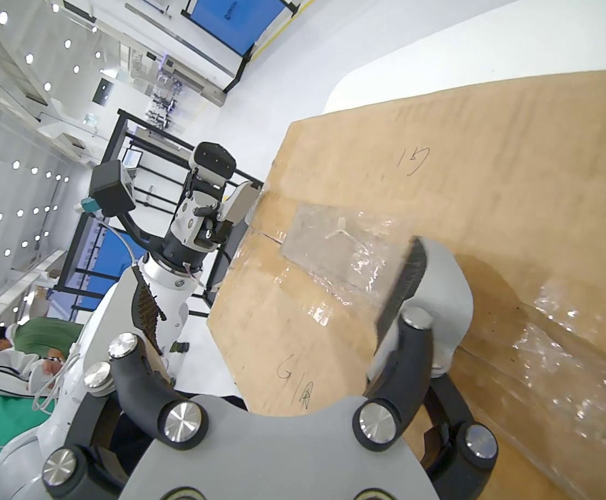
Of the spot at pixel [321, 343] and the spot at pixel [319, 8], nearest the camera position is the spot at pixel [321, 343].
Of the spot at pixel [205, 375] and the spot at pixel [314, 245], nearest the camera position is the spot at pixel [314, 245].
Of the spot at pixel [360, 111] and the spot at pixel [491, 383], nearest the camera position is the spot at pixel [491, 383].
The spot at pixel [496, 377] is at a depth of 9.1 centimetres.
